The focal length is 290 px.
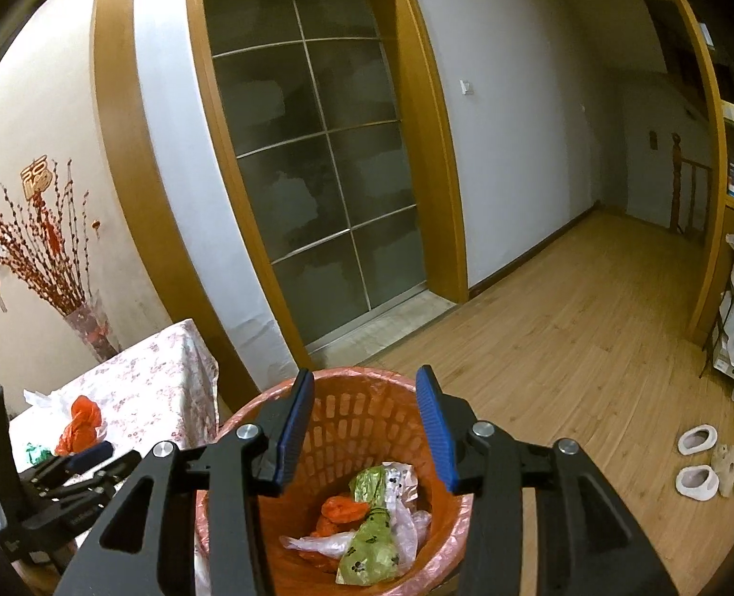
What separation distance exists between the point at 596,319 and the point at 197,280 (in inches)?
74.21

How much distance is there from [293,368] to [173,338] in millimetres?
758

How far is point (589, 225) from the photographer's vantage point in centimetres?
230.7

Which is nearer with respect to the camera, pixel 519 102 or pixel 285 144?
pixel 285 144

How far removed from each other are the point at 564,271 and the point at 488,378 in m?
1.161

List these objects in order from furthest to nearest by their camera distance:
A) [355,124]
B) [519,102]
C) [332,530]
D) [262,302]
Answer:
[519,102] > [355,124] > [262,302] > [332,530]

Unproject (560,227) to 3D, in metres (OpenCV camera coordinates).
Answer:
(1.708, -0.627, 2.142)

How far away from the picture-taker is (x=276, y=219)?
1.251 meters

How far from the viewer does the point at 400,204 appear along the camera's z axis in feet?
5.118

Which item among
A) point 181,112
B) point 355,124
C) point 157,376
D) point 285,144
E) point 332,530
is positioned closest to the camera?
point 332,530

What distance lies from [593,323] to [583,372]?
0.389m

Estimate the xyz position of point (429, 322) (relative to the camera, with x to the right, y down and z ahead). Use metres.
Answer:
(0.341, 0.133, 1.592)

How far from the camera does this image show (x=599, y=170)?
7.852ft

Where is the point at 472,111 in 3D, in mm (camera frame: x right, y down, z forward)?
(554, -983, 1251)

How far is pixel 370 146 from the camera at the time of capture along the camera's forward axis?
4.422ft

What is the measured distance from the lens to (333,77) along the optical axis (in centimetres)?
111.1

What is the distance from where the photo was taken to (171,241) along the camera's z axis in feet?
2.574

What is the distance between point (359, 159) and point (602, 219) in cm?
287.3

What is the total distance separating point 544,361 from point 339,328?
1090 millimetres

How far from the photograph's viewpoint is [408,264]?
1.734 metres

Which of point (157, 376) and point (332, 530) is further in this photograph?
point (157, 376)

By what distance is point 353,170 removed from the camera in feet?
4.447

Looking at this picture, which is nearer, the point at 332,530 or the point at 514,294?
the point at 332,530
